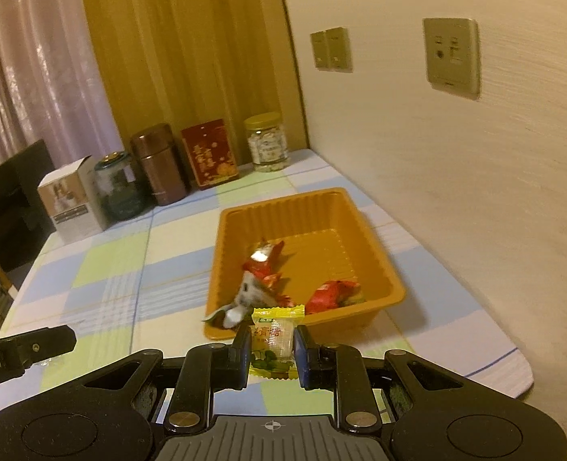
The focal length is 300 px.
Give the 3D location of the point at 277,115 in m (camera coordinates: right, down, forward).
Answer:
(-0.014, -0.294, 0.735)

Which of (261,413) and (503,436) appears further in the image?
(261,413)

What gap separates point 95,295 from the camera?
1.546 ft

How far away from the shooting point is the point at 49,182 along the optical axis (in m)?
0.572

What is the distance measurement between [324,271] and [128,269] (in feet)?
1.217

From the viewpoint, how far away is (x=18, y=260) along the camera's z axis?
0.795 meters

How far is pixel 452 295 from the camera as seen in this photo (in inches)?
13.75

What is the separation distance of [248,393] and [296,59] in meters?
0.778

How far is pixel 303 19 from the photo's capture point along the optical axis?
23.15 inches

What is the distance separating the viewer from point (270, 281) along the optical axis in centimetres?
40.6

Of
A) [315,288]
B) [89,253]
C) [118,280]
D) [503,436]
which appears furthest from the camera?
[89,253]

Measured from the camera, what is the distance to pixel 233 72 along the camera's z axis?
0.704 m

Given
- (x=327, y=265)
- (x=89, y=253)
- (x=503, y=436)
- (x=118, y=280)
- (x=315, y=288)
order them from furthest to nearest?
1. (x=89, y=253)
2. (x=118, y=280)
3. (x=327, y=265)
4. (x=315, y=288)
5. (x=503, y=436)

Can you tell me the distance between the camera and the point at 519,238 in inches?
9.76

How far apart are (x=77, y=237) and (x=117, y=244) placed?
0.167 m

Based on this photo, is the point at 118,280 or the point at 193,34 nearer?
the point at 118,280

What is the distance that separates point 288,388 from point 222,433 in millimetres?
270

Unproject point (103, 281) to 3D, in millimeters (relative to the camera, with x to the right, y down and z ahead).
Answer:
(-347, 92, 507)

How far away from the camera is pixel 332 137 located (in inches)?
27.05

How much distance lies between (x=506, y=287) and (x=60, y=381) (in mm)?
613

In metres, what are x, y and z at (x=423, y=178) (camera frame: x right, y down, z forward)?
(0.201, -0.078, 0.401)

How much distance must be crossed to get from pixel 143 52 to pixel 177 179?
0.353 m

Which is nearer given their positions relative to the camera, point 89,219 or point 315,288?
point 315,288
